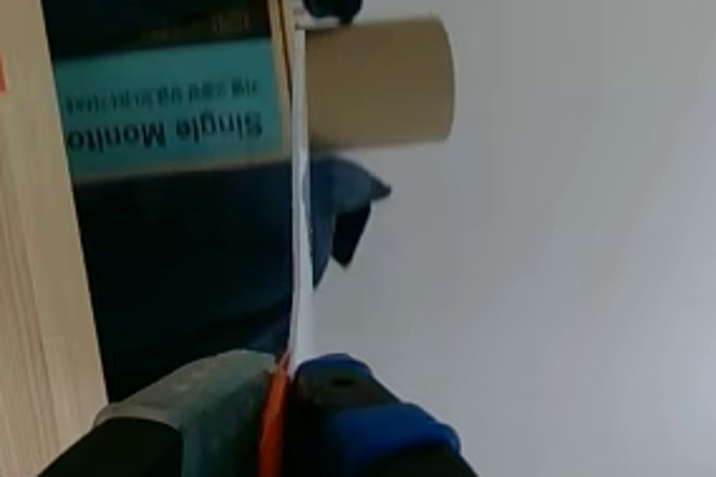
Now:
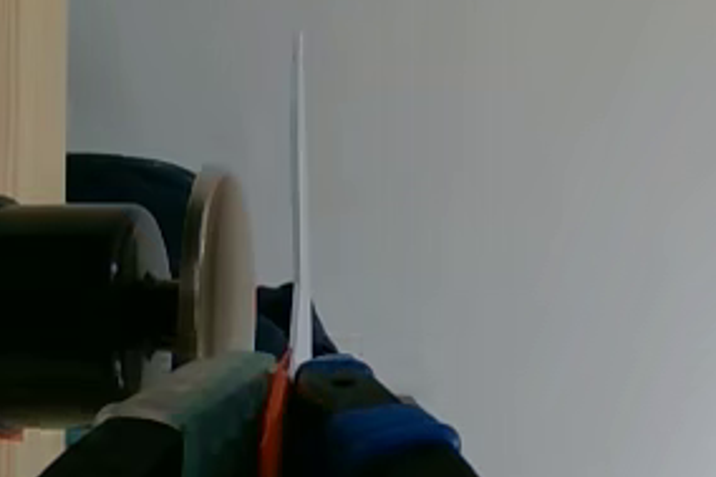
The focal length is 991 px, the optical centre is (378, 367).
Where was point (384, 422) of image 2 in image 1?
on the gripper
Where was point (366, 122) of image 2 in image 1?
out of view
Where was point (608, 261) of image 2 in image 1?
out of view
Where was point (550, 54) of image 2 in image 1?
out of view
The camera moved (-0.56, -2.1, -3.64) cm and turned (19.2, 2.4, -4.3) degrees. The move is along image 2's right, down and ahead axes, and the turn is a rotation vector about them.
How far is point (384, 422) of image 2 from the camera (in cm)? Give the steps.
In image 1: it moves with the camera, so can't triangulate
Depth ~ 10.2 cm
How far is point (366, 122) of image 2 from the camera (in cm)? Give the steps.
In image 1: out of view, so can't triangulate
Depth ~ 100.7 cm
